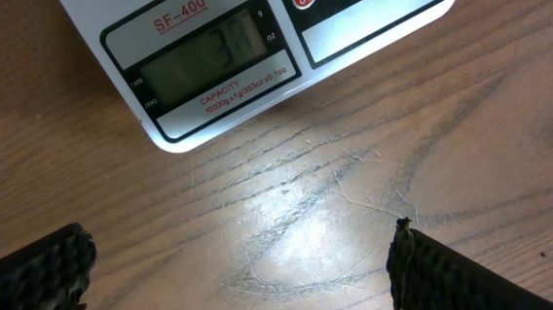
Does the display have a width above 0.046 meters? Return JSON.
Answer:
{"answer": false}
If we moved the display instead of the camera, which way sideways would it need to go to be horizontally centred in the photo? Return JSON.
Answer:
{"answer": "right"}
